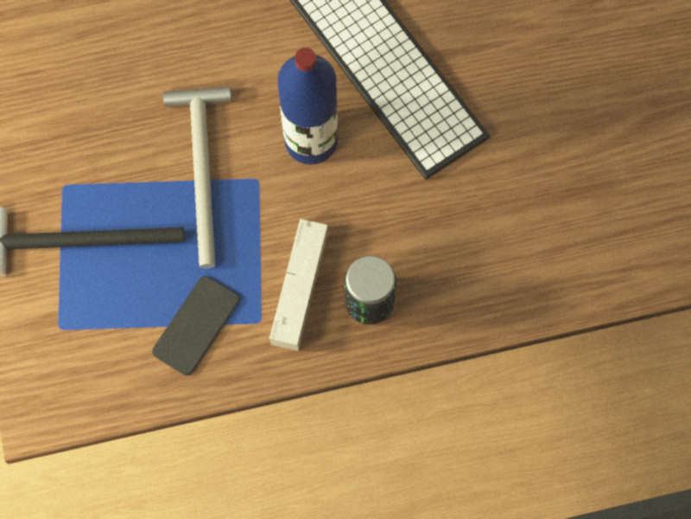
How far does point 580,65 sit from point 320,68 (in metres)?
0.530

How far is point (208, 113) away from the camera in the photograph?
2.313 metres

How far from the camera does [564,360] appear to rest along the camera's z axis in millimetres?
3095

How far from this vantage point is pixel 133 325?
2.204 m

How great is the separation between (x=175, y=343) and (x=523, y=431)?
1.109 m

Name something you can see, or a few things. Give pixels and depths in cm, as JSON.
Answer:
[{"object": "bottle", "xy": [308, 106], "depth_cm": 206.3}, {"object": "phone", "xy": [195, 325], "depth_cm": 219.5}]

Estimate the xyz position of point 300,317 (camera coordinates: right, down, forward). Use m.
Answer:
(-0.070, 0.089, 2.166)

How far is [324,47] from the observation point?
2349 mm

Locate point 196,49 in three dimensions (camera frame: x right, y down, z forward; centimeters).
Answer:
(-25.1, -35.3, 234.8)

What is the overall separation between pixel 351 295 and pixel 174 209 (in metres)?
0.356

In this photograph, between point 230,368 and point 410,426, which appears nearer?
point 230,368

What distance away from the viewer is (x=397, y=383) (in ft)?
10.107

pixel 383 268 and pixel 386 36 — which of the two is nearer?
pixel 383 268

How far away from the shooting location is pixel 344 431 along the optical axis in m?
3.049

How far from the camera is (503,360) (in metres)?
3.095

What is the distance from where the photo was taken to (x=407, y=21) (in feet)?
7.751

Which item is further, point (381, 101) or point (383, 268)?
point (381, 101)

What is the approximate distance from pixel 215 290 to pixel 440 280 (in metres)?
0.358
